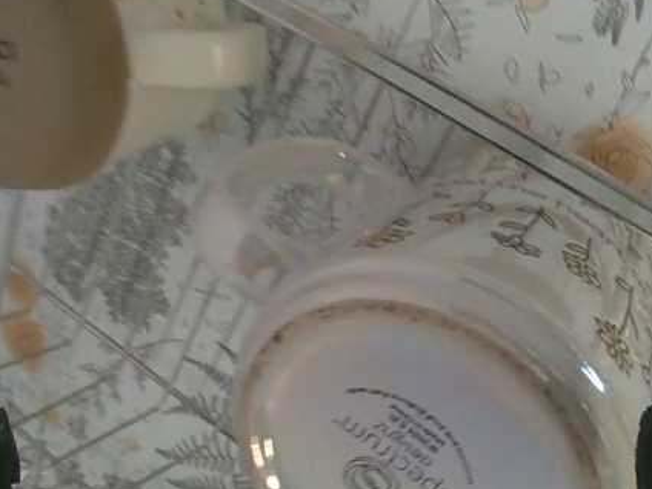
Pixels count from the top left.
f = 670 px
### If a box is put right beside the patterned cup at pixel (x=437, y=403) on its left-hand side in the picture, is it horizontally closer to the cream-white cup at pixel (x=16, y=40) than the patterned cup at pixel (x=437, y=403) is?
Yes.

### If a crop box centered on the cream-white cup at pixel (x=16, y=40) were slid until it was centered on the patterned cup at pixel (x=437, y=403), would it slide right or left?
Right.

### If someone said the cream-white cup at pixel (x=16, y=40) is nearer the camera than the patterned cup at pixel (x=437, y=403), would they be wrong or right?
Wrong.

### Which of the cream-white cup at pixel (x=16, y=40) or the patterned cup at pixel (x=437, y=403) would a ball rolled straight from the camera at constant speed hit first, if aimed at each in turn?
The patterned cup.

